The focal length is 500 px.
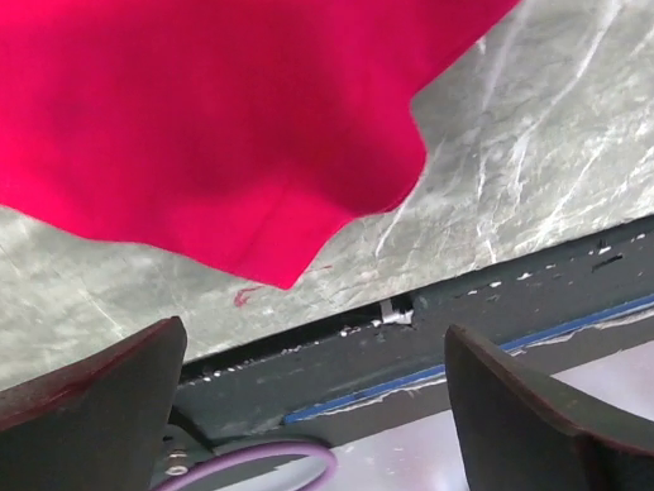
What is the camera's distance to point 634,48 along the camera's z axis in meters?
0.148

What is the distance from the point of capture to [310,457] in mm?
308

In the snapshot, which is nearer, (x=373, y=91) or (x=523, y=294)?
(x=373, y=91)

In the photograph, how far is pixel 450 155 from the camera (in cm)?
16.2

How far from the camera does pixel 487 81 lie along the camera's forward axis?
0.475 ft

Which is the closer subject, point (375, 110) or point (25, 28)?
point (25, 28)

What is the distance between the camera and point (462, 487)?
476 millimetres

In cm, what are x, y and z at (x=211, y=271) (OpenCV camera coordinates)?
(-4.1, 0.9, 17.6)

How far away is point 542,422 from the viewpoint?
77 millimetres

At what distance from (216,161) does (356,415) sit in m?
0.191

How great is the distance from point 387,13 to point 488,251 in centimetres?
11.5

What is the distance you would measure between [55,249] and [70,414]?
0.275ft

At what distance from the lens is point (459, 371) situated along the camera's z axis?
0.421 ft

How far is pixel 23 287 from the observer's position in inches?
6.34

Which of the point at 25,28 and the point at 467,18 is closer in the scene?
the point at 25,28

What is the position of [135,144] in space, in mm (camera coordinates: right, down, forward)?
(-50, -26, 131)

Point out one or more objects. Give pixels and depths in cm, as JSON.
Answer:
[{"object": "table", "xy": [587, 156], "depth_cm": 17.7}]

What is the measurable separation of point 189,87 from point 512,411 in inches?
4.07
